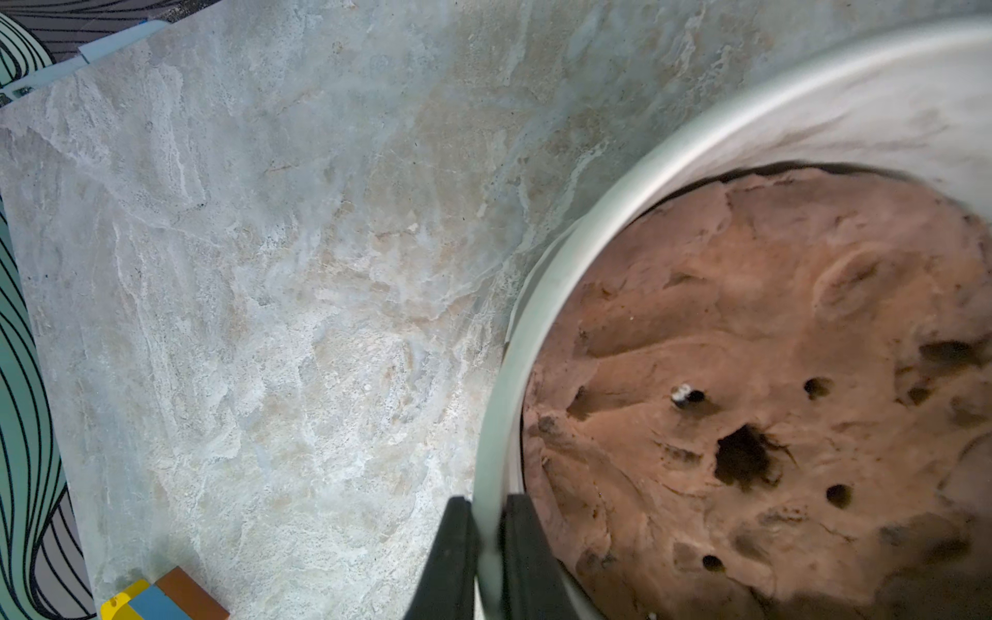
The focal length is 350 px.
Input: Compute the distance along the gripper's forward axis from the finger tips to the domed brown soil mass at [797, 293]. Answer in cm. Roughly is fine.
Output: 3
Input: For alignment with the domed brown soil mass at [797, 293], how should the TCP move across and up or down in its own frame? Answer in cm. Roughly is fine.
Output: 9 right, 5 up
